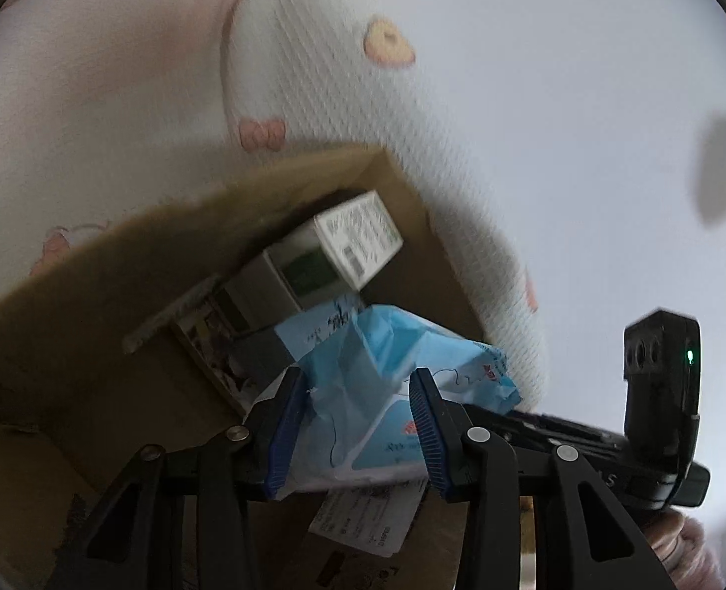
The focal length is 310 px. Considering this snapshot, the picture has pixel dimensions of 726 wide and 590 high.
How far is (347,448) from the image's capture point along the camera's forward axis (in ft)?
0.347

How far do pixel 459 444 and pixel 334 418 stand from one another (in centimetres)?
5.2

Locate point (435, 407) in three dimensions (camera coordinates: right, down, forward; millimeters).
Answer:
(23, 35, 89)

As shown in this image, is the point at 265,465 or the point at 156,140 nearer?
the point at 265,465

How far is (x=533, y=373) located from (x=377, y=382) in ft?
0.779

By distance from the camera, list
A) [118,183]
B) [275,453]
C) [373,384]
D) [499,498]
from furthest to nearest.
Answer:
[118,183]
[373,384]
[275,453]
[499,498]

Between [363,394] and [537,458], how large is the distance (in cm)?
6.5

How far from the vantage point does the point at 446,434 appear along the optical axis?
0.077m

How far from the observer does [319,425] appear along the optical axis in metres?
0.108

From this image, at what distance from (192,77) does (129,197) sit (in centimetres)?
14.0

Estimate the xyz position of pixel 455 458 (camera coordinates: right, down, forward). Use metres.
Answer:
(0.024, 0.042, 0.068)

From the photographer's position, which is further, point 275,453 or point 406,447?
point 406,447

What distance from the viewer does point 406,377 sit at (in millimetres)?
117

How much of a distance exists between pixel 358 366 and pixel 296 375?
23mm

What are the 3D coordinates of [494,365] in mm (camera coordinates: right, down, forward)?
(71, 38, 152)

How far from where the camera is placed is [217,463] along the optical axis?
0.198ft

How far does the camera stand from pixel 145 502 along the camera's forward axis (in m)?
0.045

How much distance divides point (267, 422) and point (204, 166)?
10.68 inches

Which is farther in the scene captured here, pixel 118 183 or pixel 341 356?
pixel 118 183

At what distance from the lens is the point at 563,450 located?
63mm

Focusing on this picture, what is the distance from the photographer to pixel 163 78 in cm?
19.6

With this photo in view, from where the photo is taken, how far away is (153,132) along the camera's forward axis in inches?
8.22

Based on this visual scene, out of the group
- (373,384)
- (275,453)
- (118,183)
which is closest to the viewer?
(275,453)
